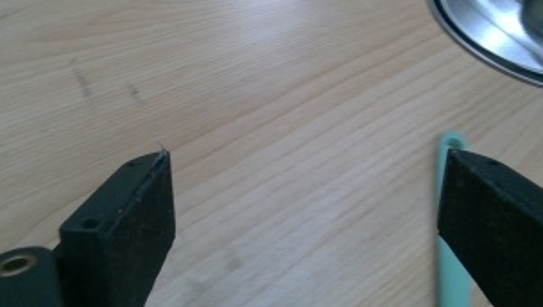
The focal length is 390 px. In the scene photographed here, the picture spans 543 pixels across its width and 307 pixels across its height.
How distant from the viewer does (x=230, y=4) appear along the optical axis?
9.60 inches

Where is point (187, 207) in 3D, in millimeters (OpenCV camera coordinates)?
(-36, 23, 166)

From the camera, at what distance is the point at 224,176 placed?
0.575 feet

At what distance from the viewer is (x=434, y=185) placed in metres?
0.182

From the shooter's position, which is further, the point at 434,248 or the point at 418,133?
the point at 418,133

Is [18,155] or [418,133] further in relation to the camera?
[418,133]

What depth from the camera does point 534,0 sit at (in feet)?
0.829

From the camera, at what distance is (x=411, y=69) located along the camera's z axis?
0.225 m

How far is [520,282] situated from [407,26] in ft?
0.677

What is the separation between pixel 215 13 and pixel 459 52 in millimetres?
151

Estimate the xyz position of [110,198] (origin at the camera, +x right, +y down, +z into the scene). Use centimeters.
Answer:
(-3.2, 0.9, 7.6)

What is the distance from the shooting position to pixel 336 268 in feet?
0.512

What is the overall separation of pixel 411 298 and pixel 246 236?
6.9 cm

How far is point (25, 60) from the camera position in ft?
0.672

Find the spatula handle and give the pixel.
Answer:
(454, 268)

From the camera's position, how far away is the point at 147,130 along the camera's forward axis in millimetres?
186

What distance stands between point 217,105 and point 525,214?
0.151 metres

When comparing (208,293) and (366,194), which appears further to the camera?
(366,194)
